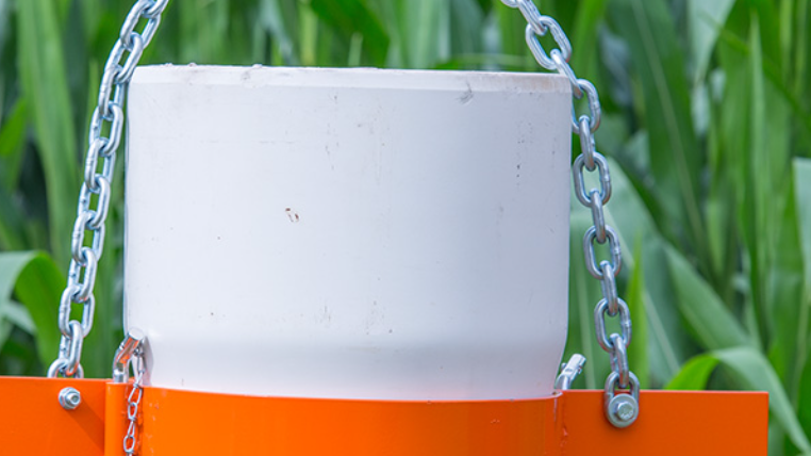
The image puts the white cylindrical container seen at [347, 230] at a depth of 1030 millimetres.
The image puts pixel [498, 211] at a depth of 1053 millimetres.
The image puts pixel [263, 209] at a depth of 1036 millimetres.
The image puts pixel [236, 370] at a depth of 1045 millimetres.
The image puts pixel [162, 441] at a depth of 1070 millimetres.
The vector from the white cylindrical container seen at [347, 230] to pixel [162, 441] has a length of 153 millimetres.
